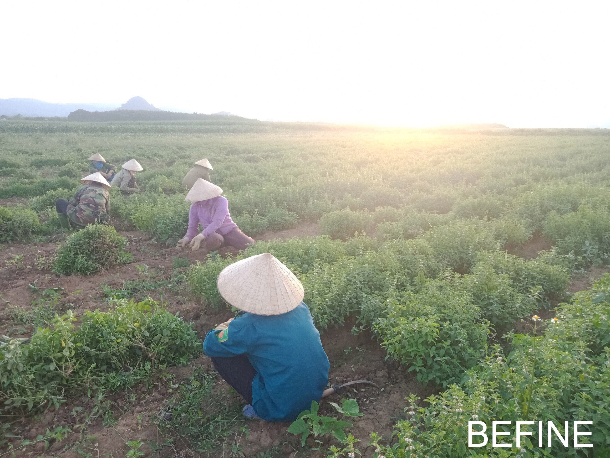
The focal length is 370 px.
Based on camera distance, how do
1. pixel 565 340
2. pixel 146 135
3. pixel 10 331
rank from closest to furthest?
1. pixel 565 340
2. pixel 10 331
3. pixel 146 135

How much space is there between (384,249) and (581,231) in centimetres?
359

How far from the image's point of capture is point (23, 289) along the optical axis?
5180 mm

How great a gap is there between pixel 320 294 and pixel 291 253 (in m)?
1.37

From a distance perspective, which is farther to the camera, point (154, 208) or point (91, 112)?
point (91, 112)

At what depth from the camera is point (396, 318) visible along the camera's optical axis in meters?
3.54

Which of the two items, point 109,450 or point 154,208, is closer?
point 109,450

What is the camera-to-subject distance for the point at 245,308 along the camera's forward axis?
2754 mm

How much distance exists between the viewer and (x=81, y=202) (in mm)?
7047

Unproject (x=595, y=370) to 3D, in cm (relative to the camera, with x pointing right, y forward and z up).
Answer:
(209, 266, -102)

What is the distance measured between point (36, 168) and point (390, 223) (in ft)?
46.8

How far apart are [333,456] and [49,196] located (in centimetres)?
991

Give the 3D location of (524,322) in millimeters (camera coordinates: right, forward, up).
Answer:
(2522, 4246, -1078)

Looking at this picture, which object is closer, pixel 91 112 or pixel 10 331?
pixel 10 331

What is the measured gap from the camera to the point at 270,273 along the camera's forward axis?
287 centimetres

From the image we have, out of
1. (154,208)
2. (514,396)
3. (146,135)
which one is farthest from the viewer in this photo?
(146,135)

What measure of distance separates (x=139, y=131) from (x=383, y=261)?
42.0 meters

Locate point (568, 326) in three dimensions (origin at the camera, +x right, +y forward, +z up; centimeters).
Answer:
(221, 310, -82)

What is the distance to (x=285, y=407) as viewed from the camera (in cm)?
283

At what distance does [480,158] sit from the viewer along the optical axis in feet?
49.4

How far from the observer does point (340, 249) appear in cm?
581

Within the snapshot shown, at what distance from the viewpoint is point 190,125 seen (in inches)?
1919

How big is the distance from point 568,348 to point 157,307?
3.74 meters
